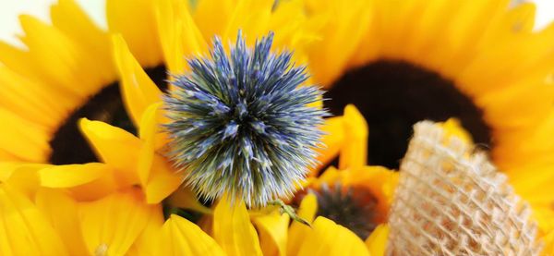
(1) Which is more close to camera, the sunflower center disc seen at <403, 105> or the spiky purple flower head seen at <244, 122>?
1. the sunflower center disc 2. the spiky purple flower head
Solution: 2
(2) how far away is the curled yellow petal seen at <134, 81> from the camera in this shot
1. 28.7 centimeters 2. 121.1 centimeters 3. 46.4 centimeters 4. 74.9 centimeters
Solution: 1
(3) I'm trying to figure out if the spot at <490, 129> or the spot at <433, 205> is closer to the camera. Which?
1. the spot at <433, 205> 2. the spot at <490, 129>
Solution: 1
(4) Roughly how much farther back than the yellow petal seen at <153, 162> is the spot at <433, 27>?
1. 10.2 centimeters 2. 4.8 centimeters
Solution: 2
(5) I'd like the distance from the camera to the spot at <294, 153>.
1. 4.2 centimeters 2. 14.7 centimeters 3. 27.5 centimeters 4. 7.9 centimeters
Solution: 3
